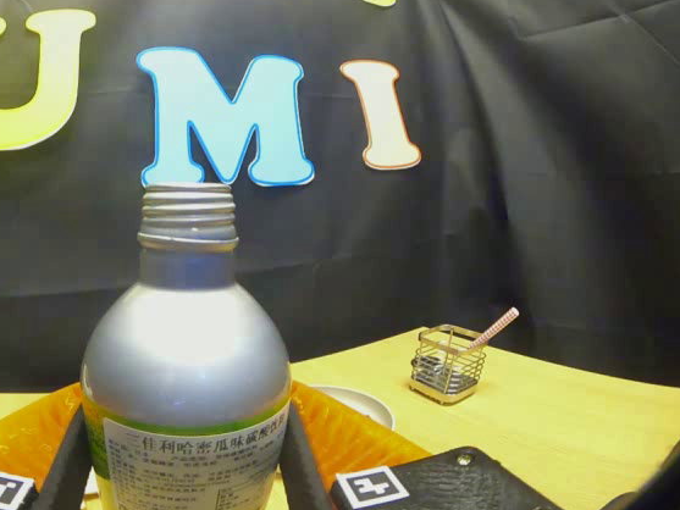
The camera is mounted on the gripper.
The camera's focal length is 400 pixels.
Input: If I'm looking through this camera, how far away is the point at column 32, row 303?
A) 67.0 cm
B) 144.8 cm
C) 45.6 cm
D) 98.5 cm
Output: C)
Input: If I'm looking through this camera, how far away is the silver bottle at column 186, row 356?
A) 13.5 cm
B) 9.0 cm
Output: B)
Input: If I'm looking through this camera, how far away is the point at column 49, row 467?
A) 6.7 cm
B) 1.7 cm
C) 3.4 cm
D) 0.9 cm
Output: A)
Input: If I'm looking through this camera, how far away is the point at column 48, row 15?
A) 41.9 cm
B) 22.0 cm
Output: A)
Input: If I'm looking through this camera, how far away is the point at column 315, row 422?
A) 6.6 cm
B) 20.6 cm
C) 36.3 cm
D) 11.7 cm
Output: D)
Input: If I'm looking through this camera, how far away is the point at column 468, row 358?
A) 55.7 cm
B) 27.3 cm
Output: A)
